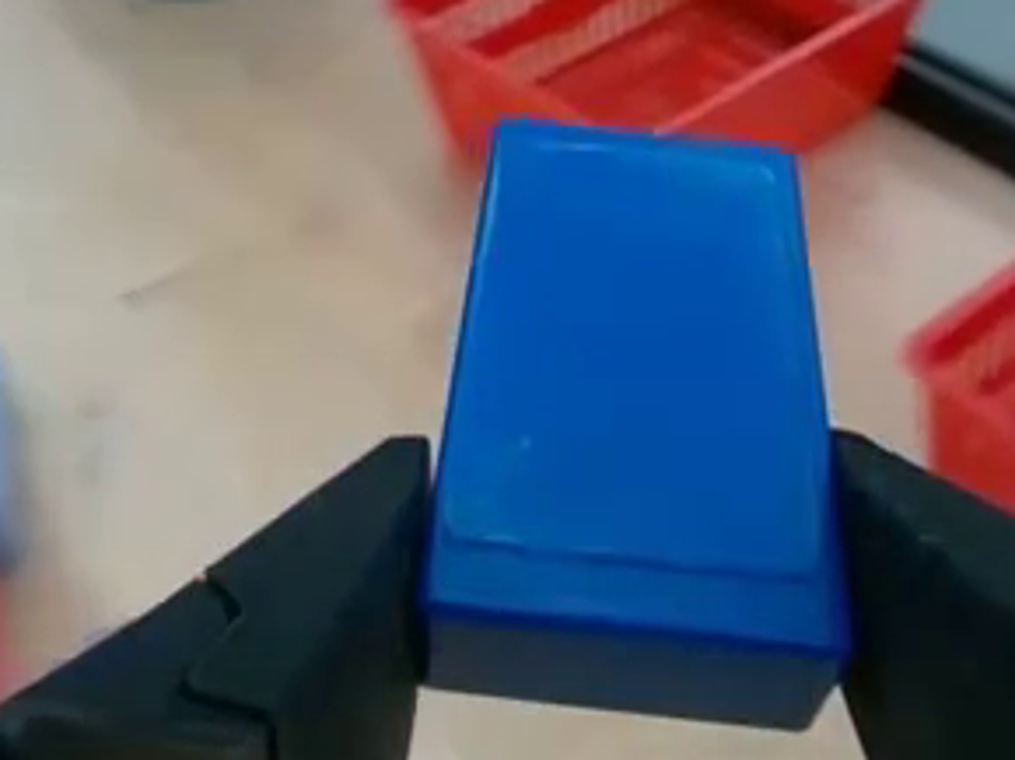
need width of the blue block at x=635, y=555
A rough figure will do.
=> approximately 31 mm
Please tell me the depth of the blue block at x=635, y=555 as seen from the camera. A rough figure will do.
=> approximately 85 mm
